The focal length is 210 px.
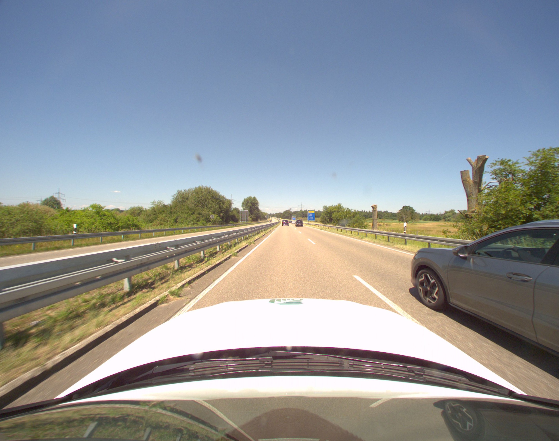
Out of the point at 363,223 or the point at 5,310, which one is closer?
the point at 5,310

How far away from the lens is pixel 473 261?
2.78 m

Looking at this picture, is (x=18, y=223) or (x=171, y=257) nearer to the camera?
(x=171, y=257)

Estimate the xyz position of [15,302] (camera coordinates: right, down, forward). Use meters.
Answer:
(-3.06, 0.94, 2.39)

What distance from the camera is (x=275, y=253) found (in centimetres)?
969

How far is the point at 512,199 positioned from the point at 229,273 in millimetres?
15176

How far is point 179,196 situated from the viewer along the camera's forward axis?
50.2 metres

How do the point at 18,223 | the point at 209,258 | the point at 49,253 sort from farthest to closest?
1. the point at 18,223
2. the point at 49,253
3. the point at 209,258

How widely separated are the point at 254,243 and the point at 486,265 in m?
12.4

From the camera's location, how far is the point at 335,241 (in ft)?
50.0

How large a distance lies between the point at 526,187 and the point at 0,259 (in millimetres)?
23770

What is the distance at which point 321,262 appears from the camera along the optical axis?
298 inches

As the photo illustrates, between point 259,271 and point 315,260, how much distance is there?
8.66 ft

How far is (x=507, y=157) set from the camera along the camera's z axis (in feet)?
41.9

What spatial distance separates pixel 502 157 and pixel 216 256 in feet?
52.6

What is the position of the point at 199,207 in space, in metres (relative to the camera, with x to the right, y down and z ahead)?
(-19.21, -2.67, 47.89)

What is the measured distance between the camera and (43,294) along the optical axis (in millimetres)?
2649

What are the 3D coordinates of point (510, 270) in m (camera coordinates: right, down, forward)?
(2.53, 0.56, 2.33)

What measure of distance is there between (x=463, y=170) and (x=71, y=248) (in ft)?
84.5

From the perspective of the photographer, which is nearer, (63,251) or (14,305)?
(14,305)

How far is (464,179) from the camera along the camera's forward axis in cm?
1488

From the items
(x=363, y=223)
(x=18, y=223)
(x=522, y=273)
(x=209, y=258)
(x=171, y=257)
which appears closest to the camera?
(x=522, y=273)

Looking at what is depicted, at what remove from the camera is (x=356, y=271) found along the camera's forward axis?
6.13 m
